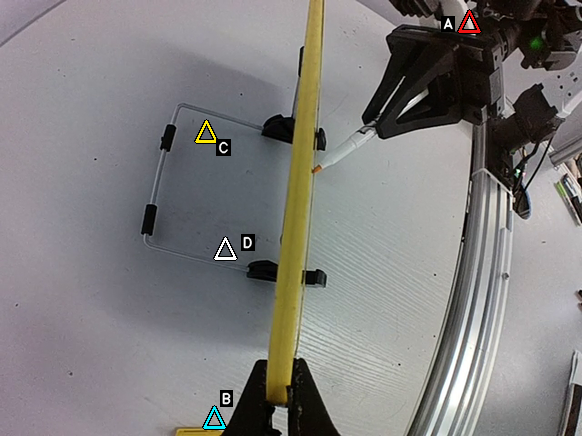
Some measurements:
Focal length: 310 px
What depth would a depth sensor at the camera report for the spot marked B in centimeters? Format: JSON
{"estimate_cm": 22.5}
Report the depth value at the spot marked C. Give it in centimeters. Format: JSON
{"estimate_cm": 31.7}
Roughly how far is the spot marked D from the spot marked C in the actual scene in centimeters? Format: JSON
{"estimate_cm": 12.9}
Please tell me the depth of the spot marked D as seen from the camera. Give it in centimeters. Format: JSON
{"estimate_cm": 28.2}
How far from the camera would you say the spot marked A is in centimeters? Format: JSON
{"estimate_cm": 16.6}
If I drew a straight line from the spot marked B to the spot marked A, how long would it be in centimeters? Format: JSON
{"estimate_cm": 37.7}
